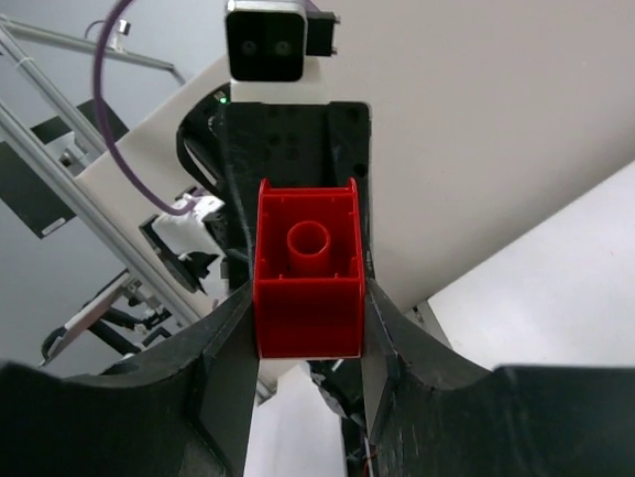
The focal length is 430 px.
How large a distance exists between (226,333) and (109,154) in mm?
755

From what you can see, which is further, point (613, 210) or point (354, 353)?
point (613, 210)

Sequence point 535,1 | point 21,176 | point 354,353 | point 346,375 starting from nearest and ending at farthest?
point 354,353 < point 346,375 < point 535,1 < point 21,176

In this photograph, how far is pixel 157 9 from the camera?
1.97m

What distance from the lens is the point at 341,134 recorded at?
0.22m

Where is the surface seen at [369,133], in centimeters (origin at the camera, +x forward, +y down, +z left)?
(22.2, -5.4, -2.7)

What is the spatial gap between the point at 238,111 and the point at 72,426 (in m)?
0.19

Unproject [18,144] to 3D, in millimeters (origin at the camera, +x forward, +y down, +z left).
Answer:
(704, -152, 486)

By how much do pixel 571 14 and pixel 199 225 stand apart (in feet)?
2.25

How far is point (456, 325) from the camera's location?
656 millimetres

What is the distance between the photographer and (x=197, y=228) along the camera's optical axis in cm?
45.1

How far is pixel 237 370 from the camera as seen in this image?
103mm

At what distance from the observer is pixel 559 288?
0.57 metres

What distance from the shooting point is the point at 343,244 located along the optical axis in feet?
0.46

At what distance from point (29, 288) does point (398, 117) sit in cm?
230.0

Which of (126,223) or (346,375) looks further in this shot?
(126,223)

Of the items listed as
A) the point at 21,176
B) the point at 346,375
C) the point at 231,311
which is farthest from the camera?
the point at 21,176

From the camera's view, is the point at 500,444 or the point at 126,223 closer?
the point at 500,444

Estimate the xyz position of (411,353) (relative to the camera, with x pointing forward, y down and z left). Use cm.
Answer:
(8.3, 2.2, -1.8)

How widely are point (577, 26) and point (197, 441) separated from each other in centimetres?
85.0

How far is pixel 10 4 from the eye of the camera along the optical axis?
1.92 m

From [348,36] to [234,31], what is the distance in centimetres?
54.0

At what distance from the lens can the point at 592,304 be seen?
0.51 m
